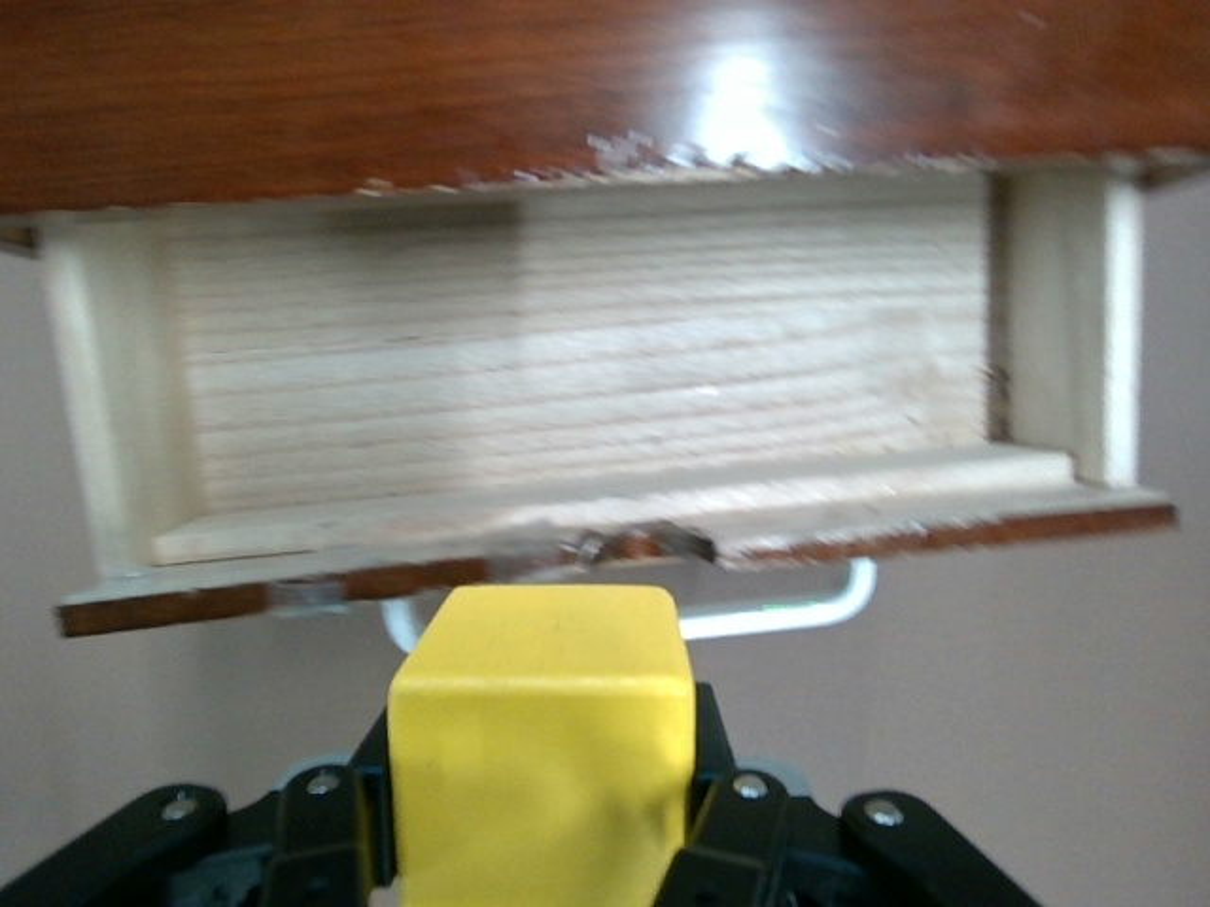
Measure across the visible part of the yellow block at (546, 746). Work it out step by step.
Actual size ≈ 5.0 cm
Edges: (390, 746), (692, 746)
Size in the image = 692 - 390 = 302 px
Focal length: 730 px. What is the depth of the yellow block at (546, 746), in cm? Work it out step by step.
Distance = focal length * actual size / size in the image = 730 * 5.0 / 302 = 12.1 cm
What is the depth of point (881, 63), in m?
0.177
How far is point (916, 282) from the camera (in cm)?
27.3
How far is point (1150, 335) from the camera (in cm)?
40.6
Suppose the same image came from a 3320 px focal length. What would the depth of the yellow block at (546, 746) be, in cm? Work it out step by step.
Distance = focal length * actual size / size in the image = 3320 * 5.0 / 302 = 55.0 cm
